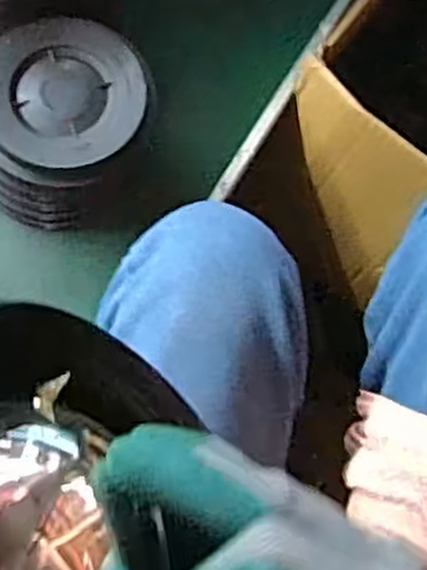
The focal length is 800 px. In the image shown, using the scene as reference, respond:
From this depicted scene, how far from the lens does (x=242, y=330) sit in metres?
0.479

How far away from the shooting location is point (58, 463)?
0.306m

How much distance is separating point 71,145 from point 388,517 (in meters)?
0.293

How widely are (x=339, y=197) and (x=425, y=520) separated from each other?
0.262 m

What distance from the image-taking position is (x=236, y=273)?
483 mm

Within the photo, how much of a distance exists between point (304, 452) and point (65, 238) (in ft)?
0.988

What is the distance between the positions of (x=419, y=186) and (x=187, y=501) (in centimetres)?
38.1

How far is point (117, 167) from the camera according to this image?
61.0 centimetres

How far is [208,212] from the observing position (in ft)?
1.695

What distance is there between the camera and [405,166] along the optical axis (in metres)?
0.592

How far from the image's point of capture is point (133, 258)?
1.700 feet

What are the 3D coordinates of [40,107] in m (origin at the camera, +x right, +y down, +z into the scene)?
(-0.114, -0.116, 0.508)

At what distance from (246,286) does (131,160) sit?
0.595 feet

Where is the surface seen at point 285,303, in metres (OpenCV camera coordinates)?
(0.043, 0.009, 0.498)

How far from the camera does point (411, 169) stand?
1.940ft

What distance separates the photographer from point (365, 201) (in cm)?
63.7

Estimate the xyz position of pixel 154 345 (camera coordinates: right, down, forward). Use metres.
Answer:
(-0.035, 0.032, 0.470)

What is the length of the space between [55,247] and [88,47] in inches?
6.45
